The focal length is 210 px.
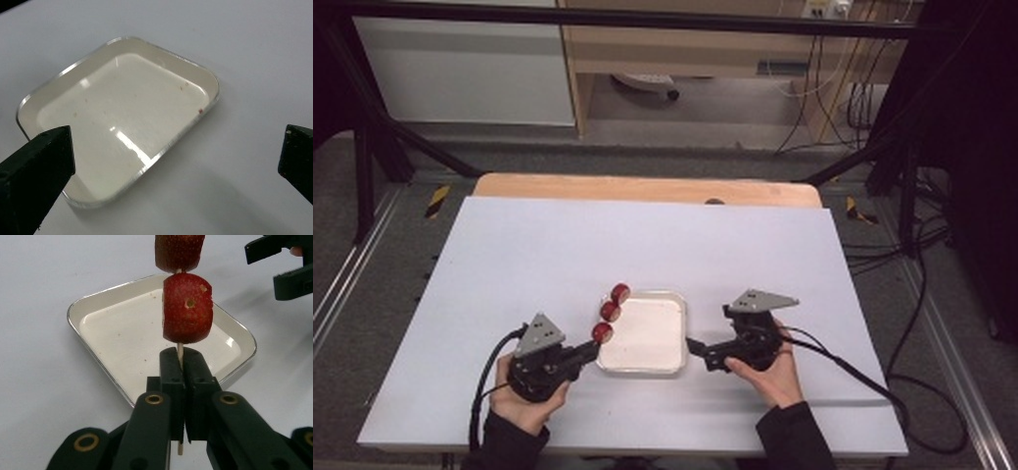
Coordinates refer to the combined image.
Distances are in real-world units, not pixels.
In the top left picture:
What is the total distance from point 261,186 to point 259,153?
2.4 centimetres

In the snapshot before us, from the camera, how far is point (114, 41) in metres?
0.246

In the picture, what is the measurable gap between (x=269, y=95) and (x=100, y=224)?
0.167 m

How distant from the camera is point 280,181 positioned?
0.137 meters

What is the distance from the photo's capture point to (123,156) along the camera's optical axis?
16.8 cm

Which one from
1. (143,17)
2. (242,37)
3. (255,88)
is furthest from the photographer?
(143,17)

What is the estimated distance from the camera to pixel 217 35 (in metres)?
0.247

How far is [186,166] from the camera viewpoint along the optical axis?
156 millimetres

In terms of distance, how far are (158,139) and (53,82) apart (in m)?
0.132

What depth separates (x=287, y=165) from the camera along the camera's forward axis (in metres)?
0.084

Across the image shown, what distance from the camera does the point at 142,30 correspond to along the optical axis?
286 millimetres

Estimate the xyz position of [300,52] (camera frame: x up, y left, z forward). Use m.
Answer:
(0.063, -0.140, 0.206)

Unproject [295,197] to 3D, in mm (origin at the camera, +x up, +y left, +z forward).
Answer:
(-49, -85, 130)

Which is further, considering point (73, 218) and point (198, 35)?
point (198, 35)

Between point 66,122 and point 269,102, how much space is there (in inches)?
7.17

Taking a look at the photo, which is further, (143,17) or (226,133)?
(143,17)

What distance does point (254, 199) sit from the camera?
0.440ft

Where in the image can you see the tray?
[194,117]
